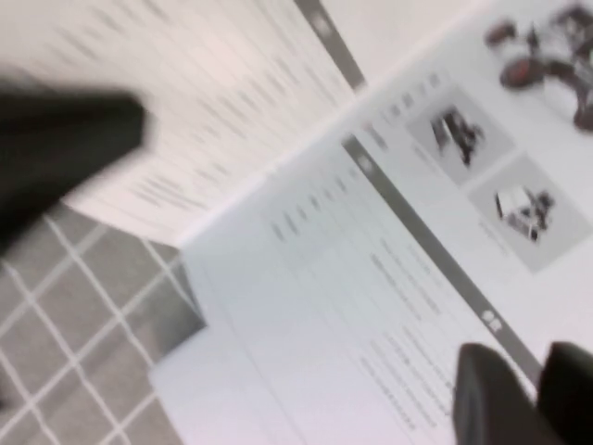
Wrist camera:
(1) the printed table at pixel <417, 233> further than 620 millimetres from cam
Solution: no
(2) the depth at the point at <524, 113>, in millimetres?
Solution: 244 millimetres
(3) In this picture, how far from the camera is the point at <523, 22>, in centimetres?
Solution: 25.1 centimetres
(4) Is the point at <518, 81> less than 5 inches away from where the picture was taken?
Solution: no
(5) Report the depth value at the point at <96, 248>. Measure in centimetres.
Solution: 32.4 centimetres
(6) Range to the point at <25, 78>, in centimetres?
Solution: 17.0 centimetres
